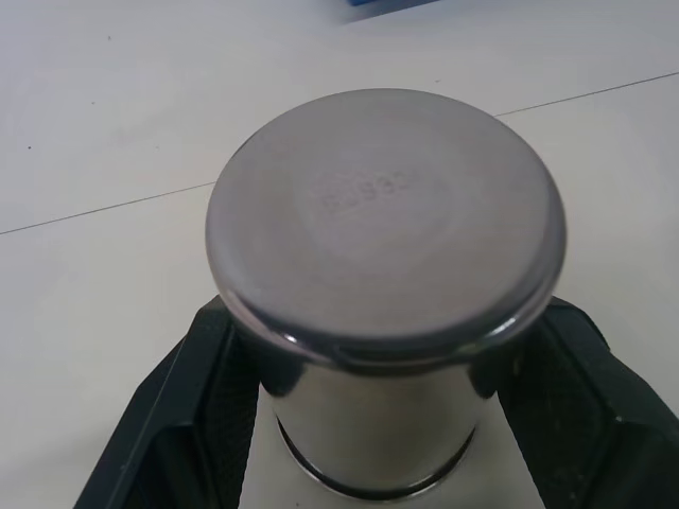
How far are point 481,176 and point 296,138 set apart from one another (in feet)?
0.10

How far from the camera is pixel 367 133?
6.9cm

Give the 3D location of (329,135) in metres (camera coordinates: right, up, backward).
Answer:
(-0.002, 0.020, -0.069)

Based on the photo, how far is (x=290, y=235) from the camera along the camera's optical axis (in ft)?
0.20

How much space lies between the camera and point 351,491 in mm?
92

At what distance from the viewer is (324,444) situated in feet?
0.25

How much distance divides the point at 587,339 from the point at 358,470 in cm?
4.9

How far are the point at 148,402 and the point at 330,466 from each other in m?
0.04

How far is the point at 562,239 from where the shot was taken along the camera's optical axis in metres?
0.06

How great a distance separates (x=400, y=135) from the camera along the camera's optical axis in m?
0.07

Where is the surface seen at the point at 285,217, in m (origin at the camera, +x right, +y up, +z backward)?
(-0.008, 0.006, -0.061)

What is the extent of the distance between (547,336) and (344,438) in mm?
38

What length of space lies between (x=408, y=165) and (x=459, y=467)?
2.73 inches

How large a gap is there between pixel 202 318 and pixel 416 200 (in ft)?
0.14

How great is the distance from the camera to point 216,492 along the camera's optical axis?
6.4 centimetres

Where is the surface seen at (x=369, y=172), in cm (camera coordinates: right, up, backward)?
(0.5, 1.3, -6.4)

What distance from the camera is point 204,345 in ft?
0.22

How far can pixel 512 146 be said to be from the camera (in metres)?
0.07
